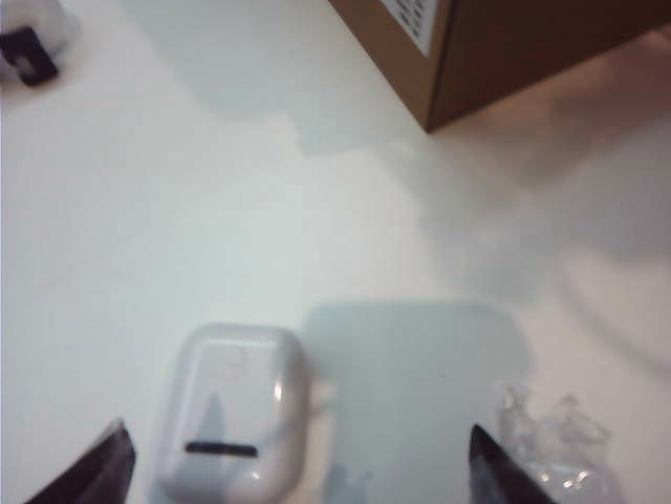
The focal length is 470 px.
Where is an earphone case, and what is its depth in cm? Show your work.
Location: (233, 411)
Opposite edges: (165, 409), (307, 423)
Size in pixels = √((307 − 165)² + (423 − 409)²) = 143 px
Real size ≈ 4.8 cm
Distance = focal length × real size ÷ size in pixels = 470 × 4.8 ÷ 143 = 15.8 cm
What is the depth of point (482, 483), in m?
0.087
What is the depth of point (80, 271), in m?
0.198
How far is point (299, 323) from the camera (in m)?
0.187
